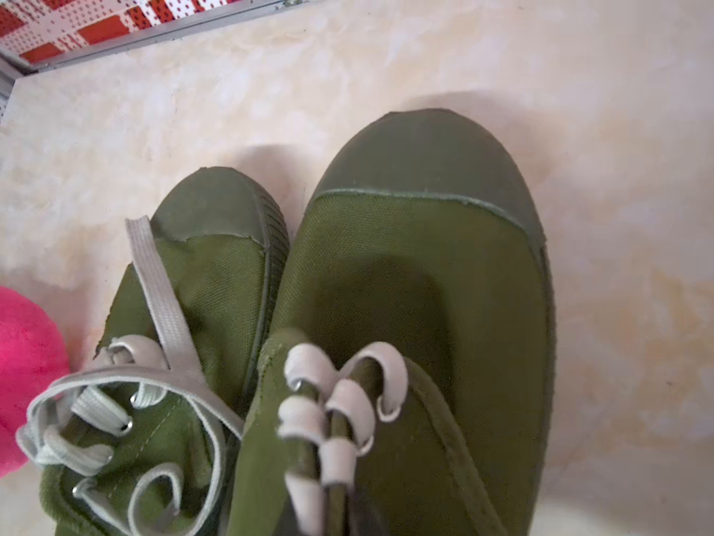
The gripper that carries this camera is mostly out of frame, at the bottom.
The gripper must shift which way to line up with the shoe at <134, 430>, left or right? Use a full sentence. Horizontally, the shoe at <134, 430> is offset from the gripper to the left.
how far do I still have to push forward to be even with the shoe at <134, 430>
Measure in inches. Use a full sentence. In the pointing direction, the distance still to close between the jaws and the shoe at <134, 430> is 1.7 inches.
